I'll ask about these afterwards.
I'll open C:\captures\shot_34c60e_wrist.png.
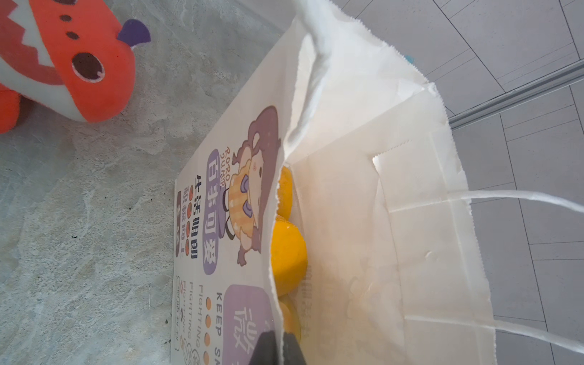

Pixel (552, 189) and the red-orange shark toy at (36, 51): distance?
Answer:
Just about 99.9 cm.
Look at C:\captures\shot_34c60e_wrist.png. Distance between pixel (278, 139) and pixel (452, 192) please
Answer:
Somewhere around 15.8 cm.
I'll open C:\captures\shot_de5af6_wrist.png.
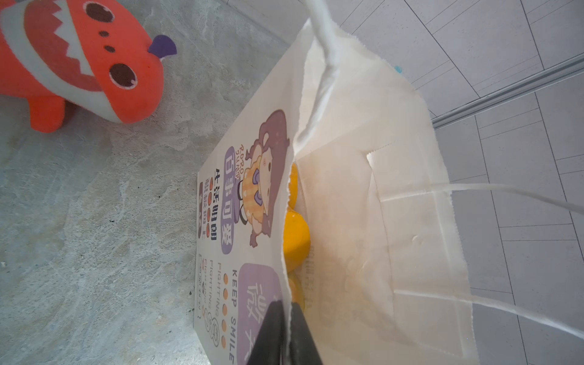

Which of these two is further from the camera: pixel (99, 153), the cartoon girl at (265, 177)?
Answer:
It would be pixel (99, 153).
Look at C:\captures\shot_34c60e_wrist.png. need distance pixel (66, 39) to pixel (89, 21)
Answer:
Close to 2.8 cm.
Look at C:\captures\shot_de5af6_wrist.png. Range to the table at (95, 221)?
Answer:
It's 24.2 cm away.
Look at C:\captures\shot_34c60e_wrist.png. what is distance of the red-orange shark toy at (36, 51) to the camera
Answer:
About 19.0 cm from the camera.
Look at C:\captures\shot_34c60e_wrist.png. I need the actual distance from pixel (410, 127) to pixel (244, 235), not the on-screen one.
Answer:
~16.0 cm
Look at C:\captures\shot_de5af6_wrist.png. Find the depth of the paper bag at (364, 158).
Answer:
It's about 22.1 cm away.
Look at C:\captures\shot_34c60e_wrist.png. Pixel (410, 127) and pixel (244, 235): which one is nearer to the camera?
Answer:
pixel (244, 235)
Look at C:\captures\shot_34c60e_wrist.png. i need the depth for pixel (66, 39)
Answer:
Close to 20.0 cm.
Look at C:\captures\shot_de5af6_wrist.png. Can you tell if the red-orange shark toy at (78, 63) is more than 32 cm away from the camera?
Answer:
No
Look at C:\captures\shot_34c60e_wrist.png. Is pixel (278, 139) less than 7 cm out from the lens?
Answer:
No
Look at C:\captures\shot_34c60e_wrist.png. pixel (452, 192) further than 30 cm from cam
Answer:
No
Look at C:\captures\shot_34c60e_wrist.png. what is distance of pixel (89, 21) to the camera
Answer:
Estimated at 21.4 cm.
